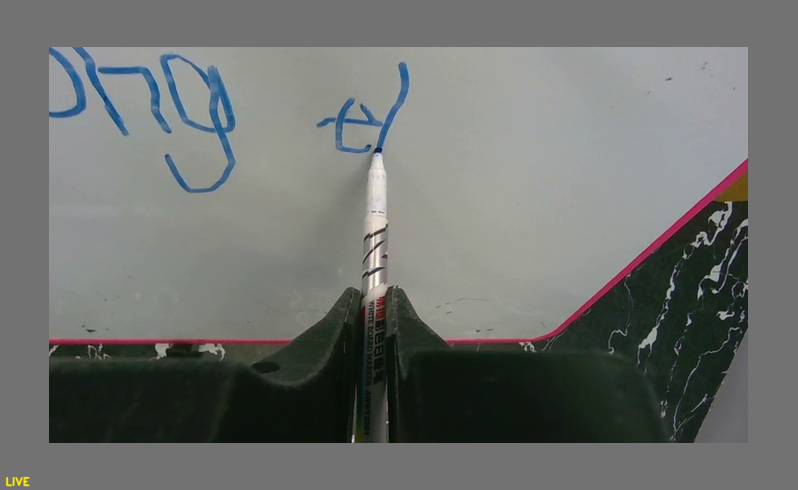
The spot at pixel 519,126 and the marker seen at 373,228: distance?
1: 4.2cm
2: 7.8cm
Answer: 2: 7.8cm
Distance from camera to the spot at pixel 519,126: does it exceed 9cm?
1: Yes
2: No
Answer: 1: Yes
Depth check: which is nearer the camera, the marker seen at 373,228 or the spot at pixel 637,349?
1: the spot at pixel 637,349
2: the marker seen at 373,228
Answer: 2: the marker seen at 373,228
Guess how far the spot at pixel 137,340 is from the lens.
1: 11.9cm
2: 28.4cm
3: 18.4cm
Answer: 2: 28.4cm
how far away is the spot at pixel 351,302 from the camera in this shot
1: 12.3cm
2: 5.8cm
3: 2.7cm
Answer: 1: 12.3cm
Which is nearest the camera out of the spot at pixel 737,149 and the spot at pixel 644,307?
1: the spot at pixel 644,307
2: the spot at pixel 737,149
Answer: 2: the spot at pixel 737,149
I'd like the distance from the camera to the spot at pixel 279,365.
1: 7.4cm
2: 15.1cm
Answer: 1: 7.4cm
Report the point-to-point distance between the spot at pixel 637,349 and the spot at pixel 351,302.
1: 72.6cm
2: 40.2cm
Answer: 2: 40.2cm
